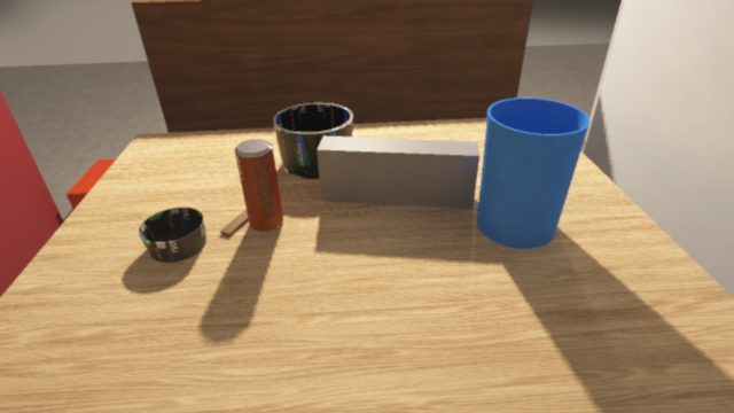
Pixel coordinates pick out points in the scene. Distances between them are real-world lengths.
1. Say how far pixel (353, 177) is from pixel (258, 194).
0.156 meters
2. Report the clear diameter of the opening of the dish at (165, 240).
0.085 meters
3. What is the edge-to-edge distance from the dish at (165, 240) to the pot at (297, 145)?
0.198 meters
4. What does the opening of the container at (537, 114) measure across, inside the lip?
0.121 meters
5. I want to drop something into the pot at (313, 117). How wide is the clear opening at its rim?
0.136 meters
